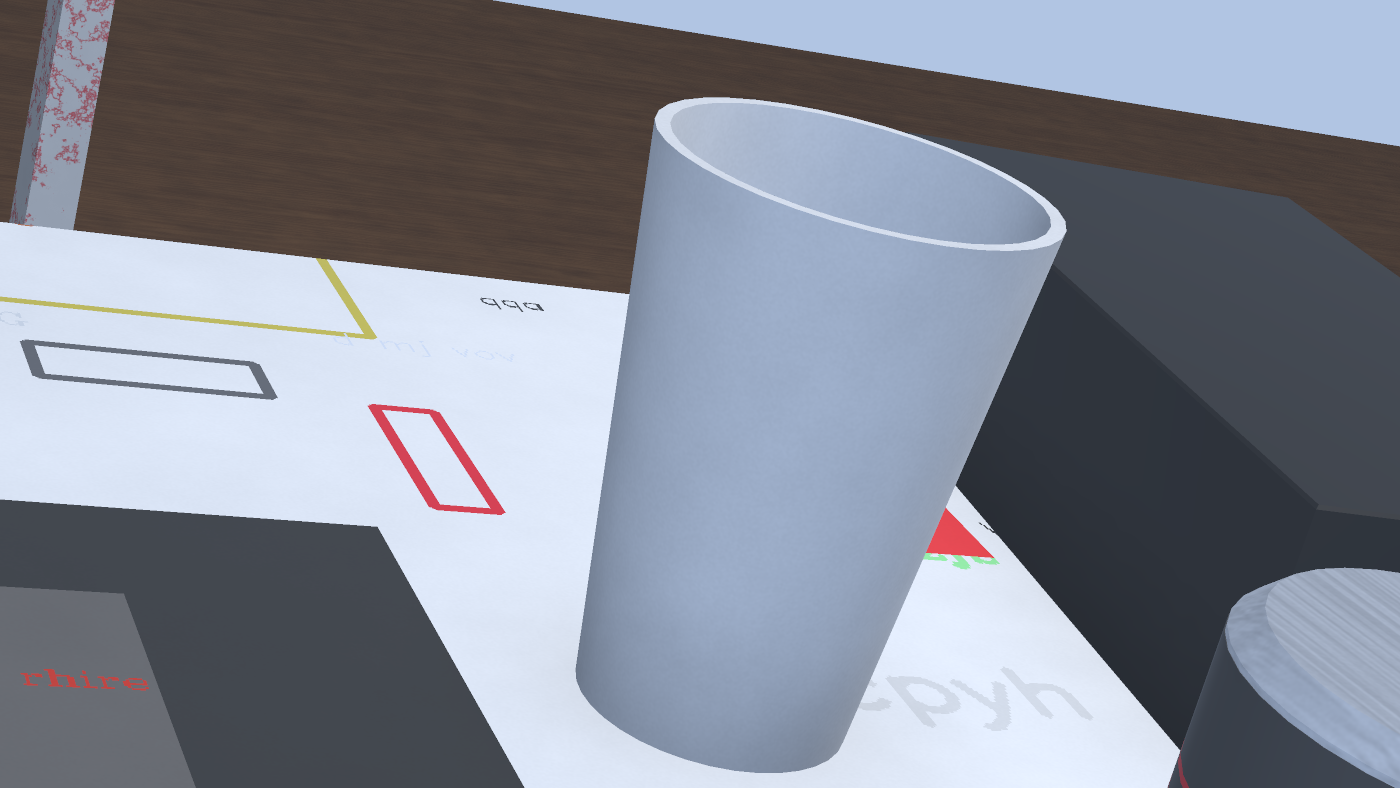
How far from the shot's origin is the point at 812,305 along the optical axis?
481 mm

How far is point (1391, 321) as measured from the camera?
0.697 meters

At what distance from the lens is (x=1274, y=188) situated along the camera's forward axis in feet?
17.586

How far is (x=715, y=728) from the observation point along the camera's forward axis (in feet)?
1.707

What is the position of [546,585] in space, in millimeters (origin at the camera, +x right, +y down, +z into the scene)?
(-33, 41, 582)

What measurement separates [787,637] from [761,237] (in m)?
0.080

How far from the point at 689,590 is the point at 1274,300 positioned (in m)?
0.238

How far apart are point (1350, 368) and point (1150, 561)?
8.1 centimetres

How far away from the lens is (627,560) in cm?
51.9

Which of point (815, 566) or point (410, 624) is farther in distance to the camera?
point (410, 624)

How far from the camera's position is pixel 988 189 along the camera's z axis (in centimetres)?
53.7

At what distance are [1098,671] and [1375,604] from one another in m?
0.237

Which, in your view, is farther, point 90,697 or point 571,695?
point 571,695

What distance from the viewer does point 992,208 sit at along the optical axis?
0.536m

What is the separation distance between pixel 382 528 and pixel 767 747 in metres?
0.111

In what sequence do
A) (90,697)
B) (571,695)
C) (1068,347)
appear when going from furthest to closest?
(1068,347) > (571,695) > (90,697)

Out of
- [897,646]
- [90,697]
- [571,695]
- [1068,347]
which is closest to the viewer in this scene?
[90,697]

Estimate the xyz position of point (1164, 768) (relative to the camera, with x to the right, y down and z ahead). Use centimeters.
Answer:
(9.8, 7.9, 57.5)

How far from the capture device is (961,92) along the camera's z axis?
5.454m

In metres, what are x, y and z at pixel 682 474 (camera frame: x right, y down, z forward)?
(-0.003, 0.015, 0.504)

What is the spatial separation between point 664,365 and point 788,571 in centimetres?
4.5

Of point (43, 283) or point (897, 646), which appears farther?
point (43, 283)

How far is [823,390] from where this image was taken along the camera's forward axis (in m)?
0.488
